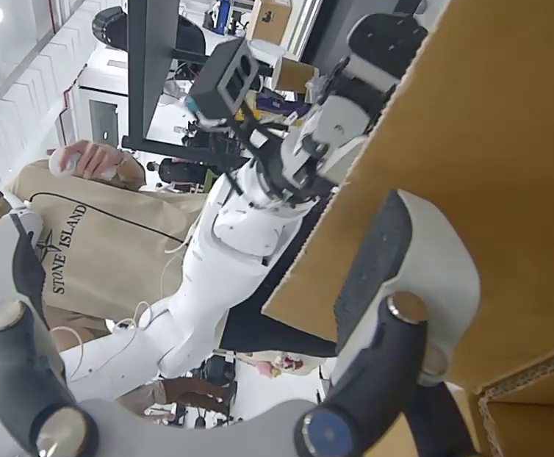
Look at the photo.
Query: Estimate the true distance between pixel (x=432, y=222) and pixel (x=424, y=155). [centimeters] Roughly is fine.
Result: 3 cm
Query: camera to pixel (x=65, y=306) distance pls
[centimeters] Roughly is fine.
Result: 72 cm
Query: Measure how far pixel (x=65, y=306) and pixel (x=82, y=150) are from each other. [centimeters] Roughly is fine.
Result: 35 cm
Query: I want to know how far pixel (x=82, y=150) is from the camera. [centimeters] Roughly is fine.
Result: 77 cm
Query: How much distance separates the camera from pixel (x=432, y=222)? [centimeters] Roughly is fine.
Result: 9 cm
